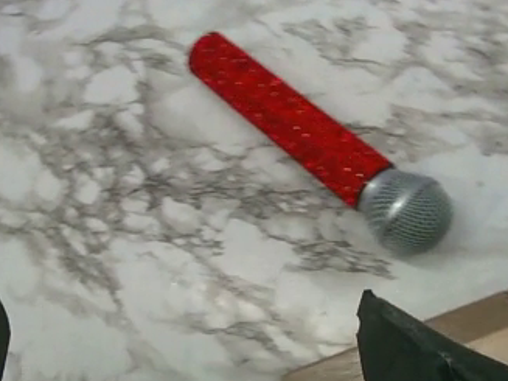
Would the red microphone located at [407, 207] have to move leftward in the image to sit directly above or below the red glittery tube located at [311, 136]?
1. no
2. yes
2. yes
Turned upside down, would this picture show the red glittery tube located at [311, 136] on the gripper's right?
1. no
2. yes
1. no
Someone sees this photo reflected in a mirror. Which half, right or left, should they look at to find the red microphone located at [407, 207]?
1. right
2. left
2. left
